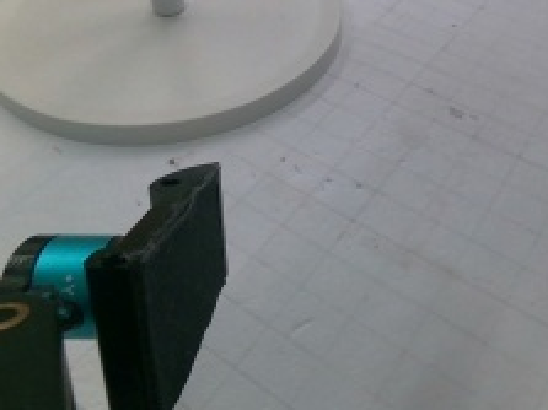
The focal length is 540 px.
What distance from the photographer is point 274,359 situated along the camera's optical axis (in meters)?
0.196

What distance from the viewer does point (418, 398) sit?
7.17 inches

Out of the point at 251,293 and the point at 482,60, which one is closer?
the point at 251,293

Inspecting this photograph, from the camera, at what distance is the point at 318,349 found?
19.6cm

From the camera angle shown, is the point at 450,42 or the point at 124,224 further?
the point at 450,42

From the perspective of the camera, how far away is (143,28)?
31.4 cm

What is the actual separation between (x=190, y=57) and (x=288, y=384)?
0.183 metres

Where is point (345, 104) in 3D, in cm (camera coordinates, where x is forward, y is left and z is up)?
(27.7, -3.8, 5.3)

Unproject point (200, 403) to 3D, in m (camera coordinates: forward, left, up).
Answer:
(0.188, 0.024, -0.067)

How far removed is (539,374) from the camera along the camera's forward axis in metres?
0.183

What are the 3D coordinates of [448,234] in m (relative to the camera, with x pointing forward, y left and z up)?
(0.222, -0.075, -0.013)

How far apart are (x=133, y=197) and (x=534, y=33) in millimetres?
254

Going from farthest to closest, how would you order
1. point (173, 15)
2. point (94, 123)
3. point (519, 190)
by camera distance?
point (173, 15) → point (94, 123) → point (519, 190)

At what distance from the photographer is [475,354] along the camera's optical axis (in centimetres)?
18.9

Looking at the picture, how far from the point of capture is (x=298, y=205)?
0.238 meters

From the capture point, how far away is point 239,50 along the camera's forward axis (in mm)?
295

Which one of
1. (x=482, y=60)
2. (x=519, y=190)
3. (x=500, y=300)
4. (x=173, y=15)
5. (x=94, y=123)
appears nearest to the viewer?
(x=500, y=300)

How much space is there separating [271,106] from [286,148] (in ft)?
0.092

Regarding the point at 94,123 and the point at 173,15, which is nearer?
the point at 94,123

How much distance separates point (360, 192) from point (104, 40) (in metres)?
0.173

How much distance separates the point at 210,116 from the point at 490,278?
0.149 meters

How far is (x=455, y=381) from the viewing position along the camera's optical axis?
0.184m

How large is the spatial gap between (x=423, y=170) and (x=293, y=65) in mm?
93
